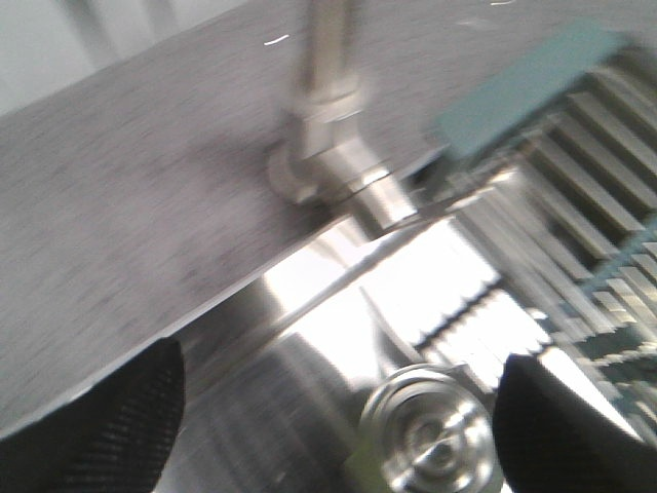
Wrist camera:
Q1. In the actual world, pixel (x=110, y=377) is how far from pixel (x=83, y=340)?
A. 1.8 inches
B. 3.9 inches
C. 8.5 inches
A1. C

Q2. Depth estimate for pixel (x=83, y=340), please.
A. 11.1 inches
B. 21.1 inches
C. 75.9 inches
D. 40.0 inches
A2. A

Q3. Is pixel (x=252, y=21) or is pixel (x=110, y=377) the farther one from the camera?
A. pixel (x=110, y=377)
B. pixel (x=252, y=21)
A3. B

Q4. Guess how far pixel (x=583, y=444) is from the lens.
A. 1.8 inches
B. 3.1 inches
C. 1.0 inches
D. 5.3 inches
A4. B

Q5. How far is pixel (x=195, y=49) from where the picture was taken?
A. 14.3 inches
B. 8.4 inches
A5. A

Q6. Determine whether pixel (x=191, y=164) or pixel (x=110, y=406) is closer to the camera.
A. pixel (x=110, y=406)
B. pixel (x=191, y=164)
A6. A

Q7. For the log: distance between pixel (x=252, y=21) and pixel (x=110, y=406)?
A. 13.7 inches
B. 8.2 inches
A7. A

